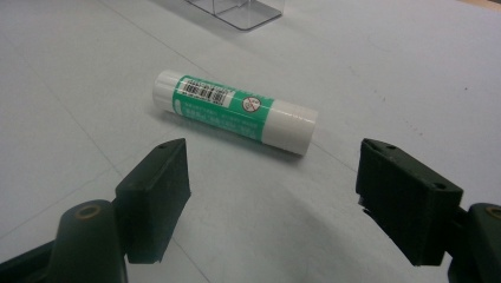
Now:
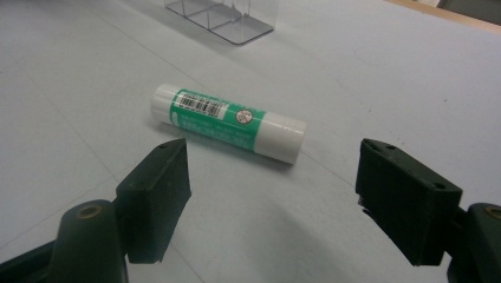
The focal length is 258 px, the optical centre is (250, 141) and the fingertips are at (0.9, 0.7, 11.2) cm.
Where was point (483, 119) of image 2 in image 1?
out of view
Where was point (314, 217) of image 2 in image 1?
[326, 212]
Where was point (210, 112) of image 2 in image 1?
[215, 100]
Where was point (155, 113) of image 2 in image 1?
[157, 101]
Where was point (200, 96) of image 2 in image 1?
[204, 82]
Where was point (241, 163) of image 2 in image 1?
[248, 154]
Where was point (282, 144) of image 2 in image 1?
[292, 134]
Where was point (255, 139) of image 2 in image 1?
[263, 128]
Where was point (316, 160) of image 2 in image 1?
[327, 151]
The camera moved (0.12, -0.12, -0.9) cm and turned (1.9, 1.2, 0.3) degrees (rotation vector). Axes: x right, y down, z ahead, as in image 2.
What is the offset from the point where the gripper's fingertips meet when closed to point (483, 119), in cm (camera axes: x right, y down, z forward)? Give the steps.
Match in image 1: out of view, so can't triangulate
Depth ≈ 20.0 cm
Right of the camera ≈ 18.3 cm
Down from the camera ≈ -1.7 cm
Offset = (right, down, depth) − fingertips = (18.3, -1.7, 20.0) − (0.9, 0.7, 11.2) = (17.4, -2.4, 8.8) cm
Is that point where the fingertips would close? no
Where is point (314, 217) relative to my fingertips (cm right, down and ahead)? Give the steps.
Match in image 1: (326, 212)
Lens distortion: small
With the camera's turn undone = (326, 212) rotated by (-1.9, -1.2, -0.3) degrees = (321, 220)
Parallax in x = 321 − 314 = 7 px, too small to triangulate
Depth ≈ 13.9 cm
Right of the camera = (x − centre x) × depth ÷ focal length = (314 − 250) × 13.9 ÷ 258 = 3.4 cm
Down from the camera = (y − centre y) × depth ÷ focal length = (217 − 141) × 13.9 ÷ 258 = 4.1 cm
Offset = (right, down, depth) − fingertips = (3.4, 4.1, 13.9) − (0.9, 0.7, 11.2) = (2.5, 3.4, 2.7) cm
Is that point where the fingertips would close? no
